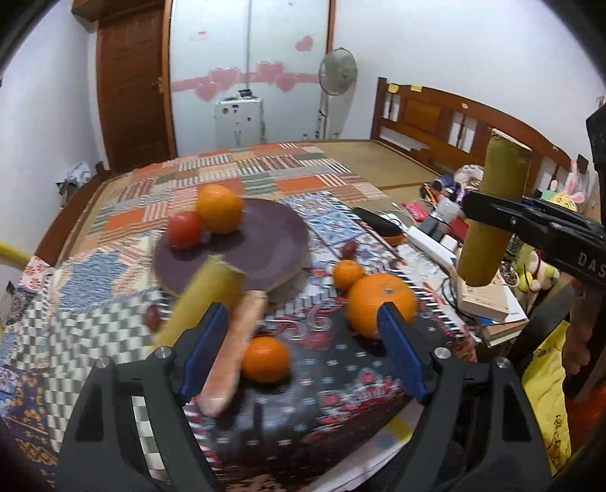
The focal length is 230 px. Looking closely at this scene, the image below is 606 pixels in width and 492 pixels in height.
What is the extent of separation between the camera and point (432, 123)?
3.628 feet

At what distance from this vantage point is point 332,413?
0.462 ft

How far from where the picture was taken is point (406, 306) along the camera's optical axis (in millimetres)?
174

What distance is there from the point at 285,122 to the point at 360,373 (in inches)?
89.51

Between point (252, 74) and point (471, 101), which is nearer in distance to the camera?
point (471, 101)

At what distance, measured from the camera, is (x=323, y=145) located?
4.448 feet

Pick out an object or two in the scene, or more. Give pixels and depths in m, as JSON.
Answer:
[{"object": "wooden bed", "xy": [419, 156], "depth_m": 1.285}]

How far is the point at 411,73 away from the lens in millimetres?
1093

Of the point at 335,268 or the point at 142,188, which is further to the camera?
the point at 142,188

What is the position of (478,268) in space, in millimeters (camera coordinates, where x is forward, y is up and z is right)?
(130, -17, 123)

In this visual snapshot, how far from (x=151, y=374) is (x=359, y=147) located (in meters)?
1.556

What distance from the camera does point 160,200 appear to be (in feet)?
2.510

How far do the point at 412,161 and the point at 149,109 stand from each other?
2.581 meters

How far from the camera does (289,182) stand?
89.1 cm

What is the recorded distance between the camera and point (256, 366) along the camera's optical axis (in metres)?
0.144

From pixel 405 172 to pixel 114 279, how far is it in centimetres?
126.3

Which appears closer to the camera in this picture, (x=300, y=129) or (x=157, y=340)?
(x=157, y=340)

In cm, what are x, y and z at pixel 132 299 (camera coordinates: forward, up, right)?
(21.3, -6.4, -20.0)
